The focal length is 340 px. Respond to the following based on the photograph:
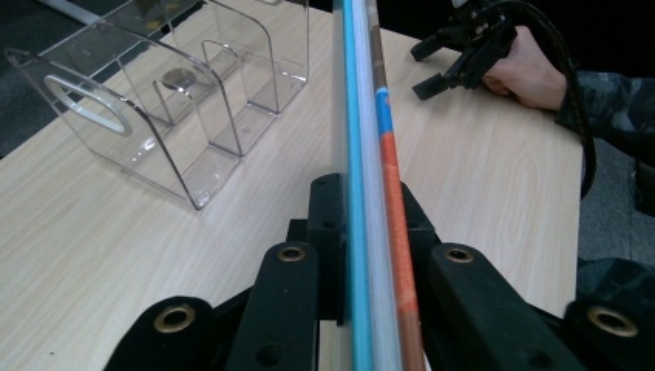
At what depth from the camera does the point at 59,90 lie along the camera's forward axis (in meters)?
0.270

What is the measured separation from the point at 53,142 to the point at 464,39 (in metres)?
0.518

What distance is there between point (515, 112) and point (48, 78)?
0.506m

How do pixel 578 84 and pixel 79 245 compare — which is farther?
pixel 578 84

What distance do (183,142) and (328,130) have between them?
175 millimetres

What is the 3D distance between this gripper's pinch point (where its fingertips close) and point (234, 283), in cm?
23.3

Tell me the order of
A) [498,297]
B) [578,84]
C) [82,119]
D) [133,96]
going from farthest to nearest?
[133,96] → [578,84] → [82,119] → [498,297]

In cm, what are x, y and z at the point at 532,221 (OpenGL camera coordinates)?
(21.9, -3.9, -35.6)

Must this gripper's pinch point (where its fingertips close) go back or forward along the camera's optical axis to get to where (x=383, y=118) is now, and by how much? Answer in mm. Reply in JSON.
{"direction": "back", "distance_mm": 24}

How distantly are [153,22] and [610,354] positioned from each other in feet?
1.439

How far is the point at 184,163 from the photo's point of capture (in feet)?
1.252

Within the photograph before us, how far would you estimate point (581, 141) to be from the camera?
1.382ft

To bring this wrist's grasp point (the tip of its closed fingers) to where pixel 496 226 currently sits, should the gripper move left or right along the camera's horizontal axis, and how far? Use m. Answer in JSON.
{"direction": "right", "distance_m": 0.169}

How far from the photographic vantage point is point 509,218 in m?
0.357

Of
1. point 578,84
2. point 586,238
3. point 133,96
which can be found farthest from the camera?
point 586,238

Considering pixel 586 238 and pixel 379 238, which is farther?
pixel 586 238

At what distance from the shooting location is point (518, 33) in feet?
1.364

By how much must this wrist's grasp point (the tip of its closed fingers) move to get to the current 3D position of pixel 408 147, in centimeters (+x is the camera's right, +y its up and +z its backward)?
(8.9, 5.4, -29.5)

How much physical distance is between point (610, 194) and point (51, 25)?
257.3 cm

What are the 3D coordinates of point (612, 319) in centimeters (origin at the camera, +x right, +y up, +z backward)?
(5.0, -2.4, -5.9)

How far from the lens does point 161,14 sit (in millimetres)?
366

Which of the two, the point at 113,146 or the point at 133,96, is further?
the point at 133,96

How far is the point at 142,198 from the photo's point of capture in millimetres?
354

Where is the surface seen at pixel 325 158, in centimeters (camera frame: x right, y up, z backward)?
(-0.3, 3.2, -39.4)

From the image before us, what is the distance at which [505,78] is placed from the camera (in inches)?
16.39

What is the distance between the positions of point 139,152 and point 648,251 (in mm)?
1484

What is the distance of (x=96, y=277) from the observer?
307mm
